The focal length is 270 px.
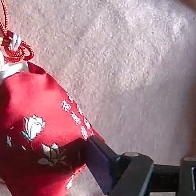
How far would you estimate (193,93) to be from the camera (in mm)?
219

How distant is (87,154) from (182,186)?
5.4 centimetres

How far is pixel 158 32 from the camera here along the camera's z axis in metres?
0.218

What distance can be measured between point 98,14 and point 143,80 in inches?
2.36

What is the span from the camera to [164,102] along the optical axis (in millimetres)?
207

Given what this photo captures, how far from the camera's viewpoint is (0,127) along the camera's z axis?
111 millimetres

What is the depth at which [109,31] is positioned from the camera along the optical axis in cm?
20.0

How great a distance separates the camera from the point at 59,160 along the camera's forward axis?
4.72 inches

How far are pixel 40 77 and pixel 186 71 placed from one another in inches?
5.53

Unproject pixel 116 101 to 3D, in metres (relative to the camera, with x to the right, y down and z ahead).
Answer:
(0.013, 0.002, 0.192)

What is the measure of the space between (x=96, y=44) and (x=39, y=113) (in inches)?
3.57

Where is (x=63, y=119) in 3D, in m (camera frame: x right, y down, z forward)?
(-0.016, 0.010, 0.126)

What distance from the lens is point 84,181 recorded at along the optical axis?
0.173 m

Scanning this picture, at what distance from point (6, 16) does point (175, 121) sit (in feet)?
0.485

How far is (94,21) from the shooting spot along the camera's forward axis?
197 mm

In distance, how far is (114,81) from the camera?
19.4 centimetres

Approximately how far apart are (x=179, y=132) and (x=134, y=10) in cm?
10.3

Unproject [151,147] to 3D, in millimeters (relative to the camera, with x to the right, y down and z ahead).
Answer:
(40, 36, 196)
